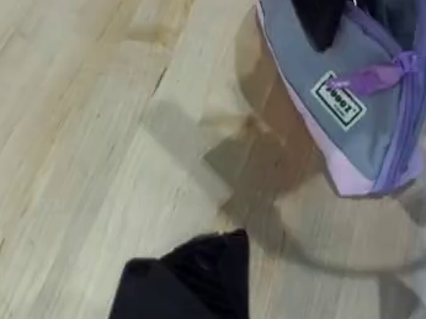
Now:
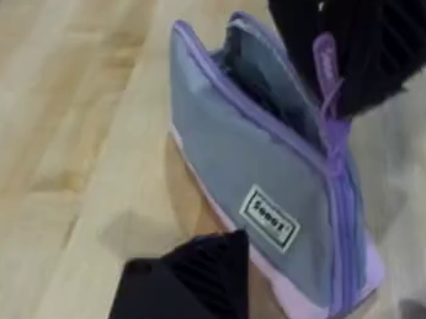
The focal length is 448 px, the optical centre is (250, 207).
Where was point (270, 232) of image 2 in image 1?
[337, 111]
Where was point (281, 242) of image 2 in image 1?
[345, 121]
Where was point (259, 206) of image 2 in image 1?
[331, 88]
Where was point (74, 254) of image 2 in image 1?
[161, 101]
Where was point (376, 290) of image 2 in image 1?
[414, 179]
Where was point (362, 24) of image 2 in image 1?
out of view
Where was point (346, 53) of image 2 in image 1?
out of view
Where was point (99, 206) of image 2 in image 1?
[185, 63]
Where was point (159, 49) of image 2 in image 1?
out of view
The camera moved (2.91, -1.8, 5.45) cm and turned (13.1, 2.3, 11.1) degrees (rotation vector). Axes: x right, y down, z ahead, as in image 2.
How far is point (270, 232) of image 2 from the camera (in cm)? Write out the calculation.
In image 1: (337, 111)
Lens distortion: small
Without the rotation = (337, 111) rotated by (-13.1, -2.3, -11.1) degrees = (307, 202)
Shift in x = 307 - 270 = 37 px
Pixels from centre = 307 - 250 = 57 px
Depth = (focal length * move right - pixels from centre * move ahead) / shift = (448 * 2.91 - 57 * 5.45) / 37 = (1303.68 - 310.65) / 37 = 993.03 / 37 = 26.8 cm
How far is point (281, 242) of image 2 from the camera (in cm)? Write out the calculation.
In image 1: (345, 121)
Lens distortion: small
Without the rotation = (345, 121) rotated by (-13.1, -2.3, -11.1) degrees = (317, 210)
Shift in x = 317 - 281 = 36 px
Pixels from centre = 317 - 250 = 67 px
Depth = (focal length * move right - pixels from centre * move ahead) / shift = (448 * 2.91 - 67 * 5.45) / 36 = (1303.68 - 365.15) / 36 = 938.53 / 36 = 26.1 cm
